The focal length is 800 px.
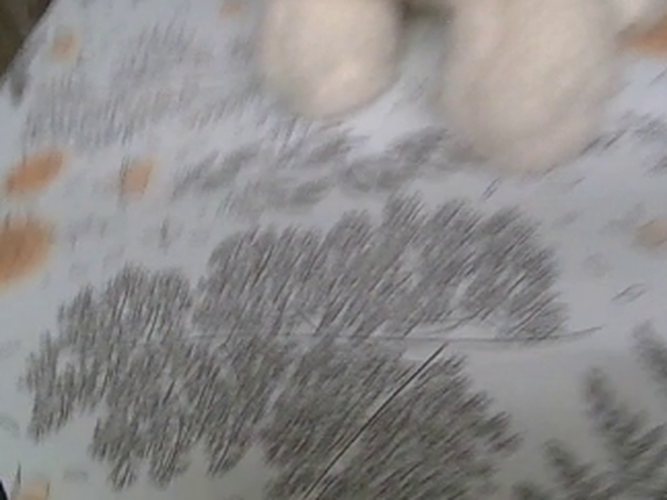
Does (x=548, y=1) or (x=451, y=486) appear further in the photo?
(x=548, y=1)

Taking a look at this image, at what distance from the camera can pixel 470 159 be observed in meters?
0.248

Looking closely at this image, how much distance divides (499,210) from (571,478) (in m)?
0.082

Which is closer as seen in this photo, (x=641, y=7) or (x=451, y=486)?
(x=451, y=486)

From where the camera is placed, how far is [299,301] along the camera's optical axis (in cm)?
23.2

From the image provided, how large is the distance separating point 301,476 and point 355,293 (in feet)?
0.177

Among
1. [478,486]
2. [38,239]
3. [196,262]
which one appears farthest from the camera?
[38,239]

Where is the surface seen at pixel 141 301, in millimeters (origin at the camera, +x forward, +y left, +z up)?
(249, 58, -15)

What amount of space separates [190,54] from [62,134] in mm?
59

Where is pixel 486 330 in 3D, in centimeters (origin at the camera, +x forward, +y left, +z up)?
(20.9, -4.0, -2.1)

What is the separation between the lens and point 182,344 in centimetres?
23.4

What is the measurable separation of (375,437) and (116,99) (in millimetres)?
188

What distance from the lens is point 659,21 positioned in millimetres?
261

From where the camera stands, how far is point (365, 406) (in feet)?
0.672

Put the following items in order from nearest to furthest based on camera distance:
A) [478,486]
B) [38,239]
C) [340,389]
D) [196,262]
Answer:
[478,486]
[340,389]
[196,262]
[38,239]

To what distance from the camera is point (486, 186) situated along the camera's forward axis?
0.240 meters

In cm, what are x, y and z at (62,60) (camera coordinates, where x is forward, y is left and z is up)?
(35.0, 11.7, 8.2)

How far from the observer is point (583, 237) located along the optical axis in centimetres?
21.8

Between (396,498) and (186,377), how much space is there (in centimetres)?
7.1

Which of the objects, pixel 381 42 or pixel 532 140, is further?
pixel 381 42

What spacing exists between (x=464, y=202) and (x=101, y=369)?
116 mm

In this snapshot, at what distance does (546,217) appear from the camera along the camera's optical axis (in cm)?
22.6

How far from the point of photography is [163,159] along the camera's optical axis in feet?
0.948
